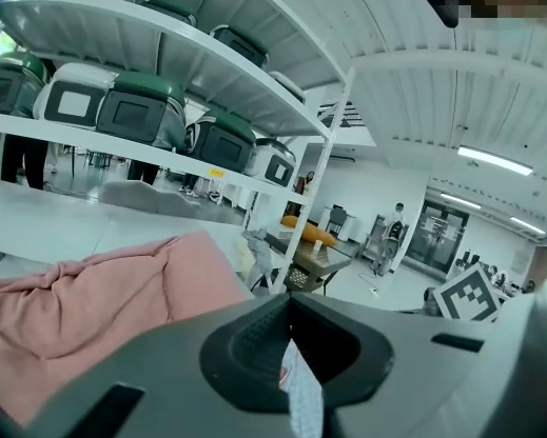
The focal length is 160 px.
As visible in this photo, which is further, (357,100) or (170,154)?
(357,100)

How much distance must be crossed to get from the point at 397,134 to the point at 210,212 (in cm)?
395.4

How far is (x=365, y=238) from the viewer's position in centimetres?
385.4

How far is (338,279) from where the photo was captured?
2407mm

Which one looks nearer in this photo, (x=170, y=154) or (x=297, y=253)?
(x=170, y=154)

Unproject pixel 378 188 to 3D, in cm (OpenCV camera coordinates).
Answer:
(278.5, -78.4, 364.4)

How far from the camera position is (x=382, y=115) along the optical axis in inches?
79.44

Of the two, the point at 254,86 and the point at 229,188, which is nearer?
the point at 254,86

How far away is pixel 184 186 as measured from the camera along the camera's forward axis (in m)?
3.535

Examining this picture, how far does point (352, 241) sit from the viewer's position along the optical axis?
13.546ft

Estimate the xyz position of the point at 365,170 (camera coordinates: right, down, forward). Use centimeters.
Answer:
(253.1, -135.5, 385.9)

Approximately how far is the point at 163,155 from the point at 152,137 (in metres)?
0.094

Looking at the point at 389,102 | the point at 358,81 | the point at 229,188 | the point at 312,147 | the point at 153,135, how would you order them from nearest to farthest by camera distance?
the point at 153,135 < the point at 358,81 < the point at 389,102 < the point at 229,188 < the point at 312,147

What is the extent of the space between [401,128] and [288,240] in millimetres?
2954

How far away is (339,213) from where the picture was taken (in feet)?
12.545

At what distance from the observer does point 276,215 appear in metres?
1.411

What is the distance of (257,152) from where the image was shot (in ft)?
2.612

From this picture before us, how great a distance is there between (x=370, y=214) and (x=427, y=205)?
2822mm

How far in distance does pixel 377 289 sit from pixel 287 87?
3128 millimetres

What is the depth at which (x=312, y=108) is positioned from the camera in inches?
48.13

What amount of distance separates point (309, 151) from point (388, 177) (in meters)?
2.611

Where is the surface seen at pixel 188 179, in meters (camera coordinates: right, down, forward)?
(-2.023, -0.912, 3.472)

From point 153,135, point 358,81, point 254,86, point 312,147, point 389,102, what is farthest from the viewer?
point 312,147
